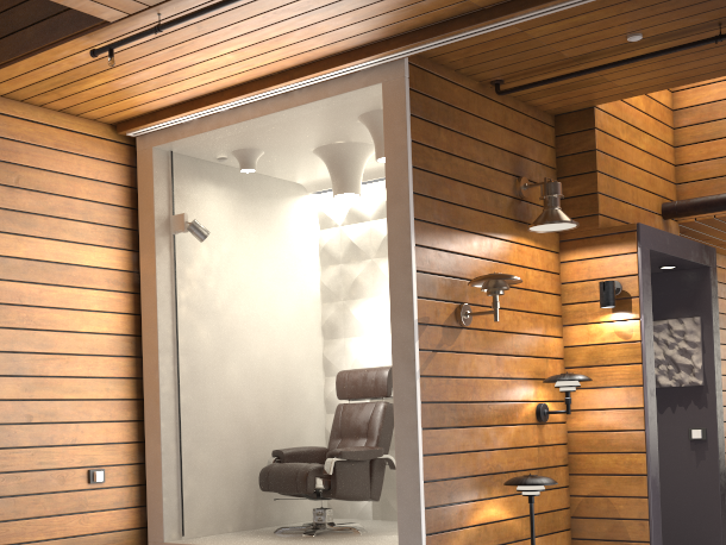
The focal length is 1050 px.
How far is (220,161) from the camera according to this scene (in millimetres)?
6956

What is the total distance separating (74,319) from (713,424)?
440 centimetres

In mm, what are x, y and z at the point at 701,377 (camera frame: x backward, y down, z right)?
(-7503, 743, 2352)

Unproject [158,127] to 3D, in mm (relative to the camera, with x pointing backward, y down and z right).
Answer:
(-6472, -875, -1243)

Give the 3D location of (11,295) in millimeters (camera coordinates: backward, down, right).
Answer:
(-5807, 124, -1969)

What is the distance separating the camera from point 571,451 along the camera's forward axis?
665 cm

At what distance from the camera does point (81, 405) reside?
6.11 m

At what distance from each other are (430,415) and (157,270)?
210cm

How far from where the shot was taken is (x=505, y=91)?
20.1ft

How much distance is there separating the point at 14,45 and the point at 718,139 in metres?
4.89

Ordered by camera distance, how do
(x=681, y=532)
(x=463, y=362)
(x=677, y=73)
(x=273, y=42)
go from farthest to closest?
(x=681, y=532)
(x=677, y=73)
(x=463, y=362)
(x=273, y=42)

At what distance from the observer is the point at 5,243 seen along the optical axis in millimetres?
5820

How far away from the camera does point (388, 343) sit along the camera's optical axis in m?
7.45

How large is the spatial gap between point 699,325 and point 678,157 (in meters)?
1.24

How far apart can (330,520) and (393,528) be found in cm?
42

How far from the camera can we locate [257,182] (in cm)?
740

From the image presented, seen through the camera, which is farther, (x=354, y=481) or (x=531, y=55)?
(x=354, y=481)

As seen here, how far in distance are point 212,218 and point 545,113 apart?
2.22 metres

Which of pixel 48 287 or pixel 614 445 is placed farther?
pixel 614 445

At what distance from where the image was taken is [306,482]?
635cm

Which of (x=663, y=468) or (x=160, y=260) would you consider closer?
(x=160, y=260)

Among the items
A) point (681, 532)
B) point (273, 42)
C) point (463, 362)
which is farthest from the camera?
point (681, 532)

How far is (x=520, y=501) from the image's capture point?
6.09 meters
